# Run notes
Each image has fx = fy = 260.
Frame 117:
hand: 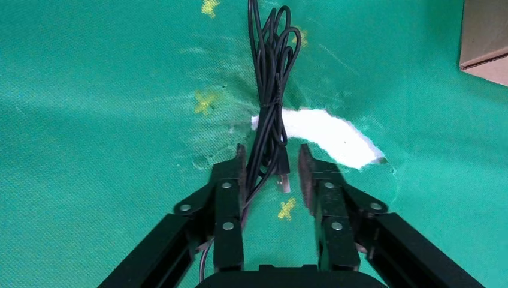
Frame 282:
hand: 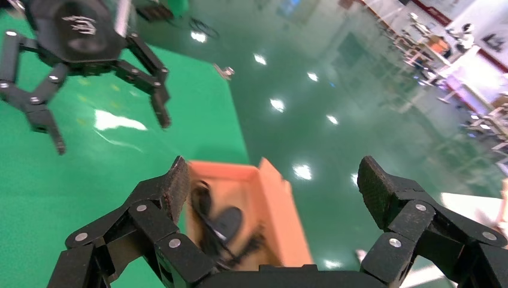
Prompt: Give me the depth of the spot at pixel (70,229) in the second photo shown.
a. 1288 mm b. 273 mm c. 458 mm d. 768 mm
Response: c

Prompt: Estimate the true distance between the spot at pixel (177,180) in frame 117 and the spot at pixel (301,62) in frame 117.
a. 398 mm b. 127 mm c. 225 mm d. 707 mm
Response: b

